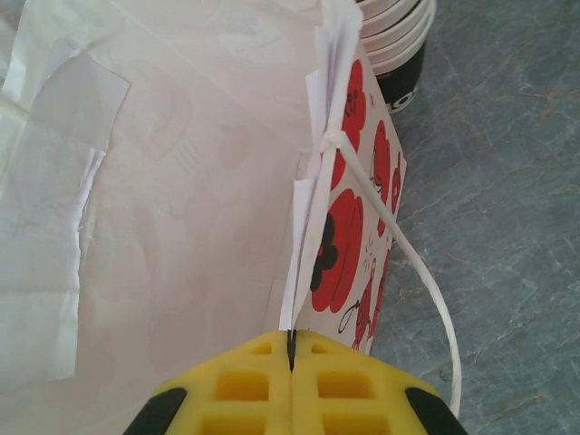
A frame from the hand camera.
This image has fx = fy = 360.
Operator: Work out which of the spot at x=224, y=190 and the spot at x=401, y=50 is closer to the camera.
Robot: The spot at x=401, y=50
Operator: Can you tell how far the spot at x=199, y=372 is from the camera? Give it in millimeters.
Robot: 69 mm
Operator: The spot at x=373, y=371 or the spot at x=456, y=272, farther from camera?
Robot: The spot at x=456, y=272
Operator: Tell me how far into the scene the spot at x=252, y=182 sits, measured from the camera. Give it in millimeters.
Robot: 298 mm
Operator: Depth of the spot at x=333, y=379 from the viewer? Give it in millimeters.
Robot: 71 mm
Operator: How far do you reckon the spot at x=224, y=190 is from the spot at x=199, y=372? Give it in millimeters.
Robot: 221 mm
